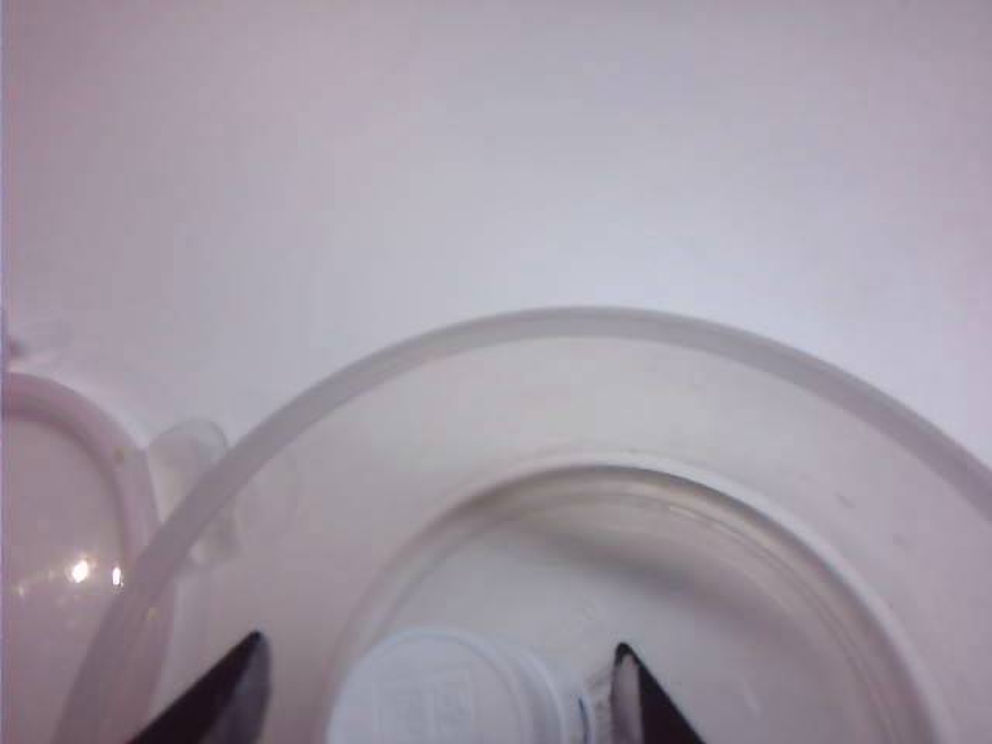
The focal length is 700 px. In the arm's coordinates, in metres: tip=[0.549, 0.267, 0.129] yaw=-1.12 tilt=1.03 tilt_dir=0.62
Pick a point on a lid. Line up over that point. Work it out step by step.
Lid: pixel (566, 484)
Spot straight below the gripper: (555, 675)
Gap right in the image ≈ 0.004 m
Gap up in the image ≈ 0.043 m
Image right, in the arm's axes = (cos(yaw), sin(yaw)) = (cos(-1.12), sin(-1.12)) = (0.436, -0.900)
Image up, in the arm's axes = (-sin(yaw), cos(yaw)) = (0.900, 0.436)
Move = gap right × image right + gap up × image up = 0.004 × (0.436, -0.900) + 0.043 × (0.900, 0.436) = (0.040, 0.015) m
Goal = tip + move = (0.549, 0.267) + (0.040, 0.015) = (0.589, 0.282) m
Distance to move = √(0.040² + 0.015²) = 0.043 m
Lined up before moving (within 0.02 m)? 0.043 ≥ 0.02, so no
